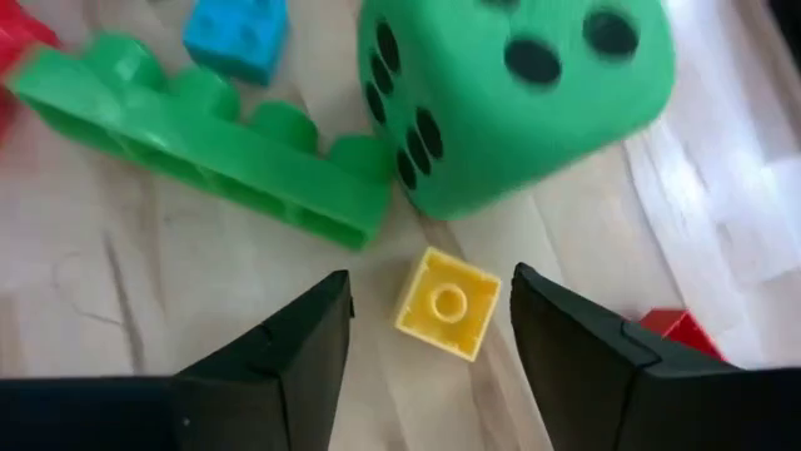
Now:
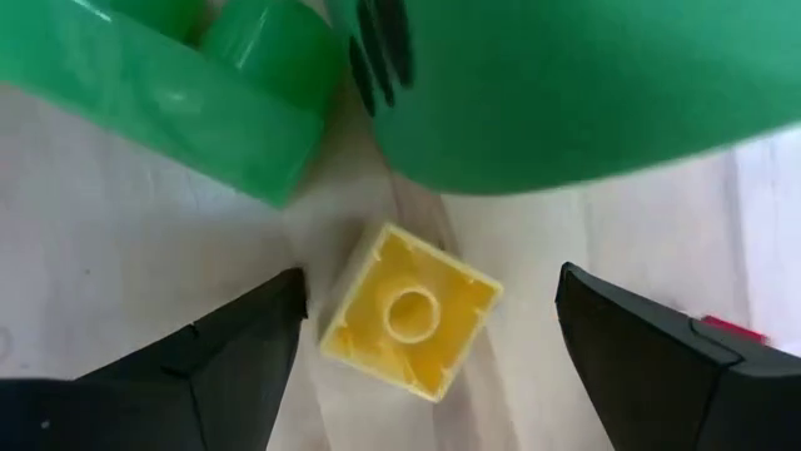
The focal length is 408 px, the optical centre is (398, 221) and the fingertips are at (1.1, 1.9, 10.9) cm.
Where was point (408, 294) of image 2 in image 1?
[445, 290]
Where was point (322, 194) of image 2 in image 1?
[384, 246]
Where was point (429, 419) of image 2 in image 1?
[470, 397]
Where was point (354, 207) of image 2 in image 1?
[403, 253]
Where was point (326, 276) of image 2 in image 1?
[389, 295]
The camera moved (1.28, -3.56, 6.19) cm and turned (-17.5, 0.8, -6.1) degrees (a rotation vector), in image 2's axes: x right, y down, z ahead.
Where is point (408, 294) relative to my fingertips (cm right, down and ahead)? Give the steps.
Same point in image 1: (445, 290)
Lens distortion: small
With the camera's turn undone = (445, 290) rotated by (17.5, -0.8, 6.1) degrees = (438, 169)
Parallax in y = 169 - 294 = -125 px
Pixels from centre = 169 - 221 = -52 px
Depth = (focal length * move down - pixels from centre * move ahead) / parallax = (408 * (-3.56) - (-52) * 6.19) / (-125) = (-1452.48 - (-321.88)) / (-125) = -1130.6 / (-125) = 9.0 cm
Right of the camera = (x - centre x) * depth / focal length = (408 - 398) * 9.0 / 408 = 0.2 cm
Down from the camera = (y - centre y) * depth / focal length = (294 - 221) * 9.0 / 408 = 1.6 cm
Offset = (right, down, depth) - fingertips = (0.2, 1.6, 9.0) - (1.1, 1.9, 10.9) = (-0.9, -0.3, -1.9) cm
Between the fingers? yes
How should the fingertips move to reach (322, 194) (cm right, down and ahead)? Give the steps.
Same point in image 1: (384, 246)
Lens distortion: small
With the camera's turn undone = (384, 246) rotated by (17.5, -0.8, 6.1) degrees = (382, 118)
Parallax in y = 118 - 194 = -76 px
Pixels from centre = 118 - 221 = -103 px
Depth = (focal length * move down - pixels from centre * move ahead) / parallax = (408 * (-3.56) - (-103) * 6.19) / (-76) = (-1452.48 - (-637.57)) / (-76) = -814.91 / (-76) = 10.7 cm
Right of the camera = (x - centre x) * depth / focal length = (322 - 398) * 10.7 / 408 = -2.0 cm
Down from the camera = (y - centre y) * depth / focal length = (194 - 221) * 10.7 / 408 = -0.7 cm
Offset = (right, down, depth) - fingertips = (-2.0, -0.7, 10.7) - (1.1, 1.9, 10.9) = (-3.1, -2.6, -0.2) cm
Between the fingers? no
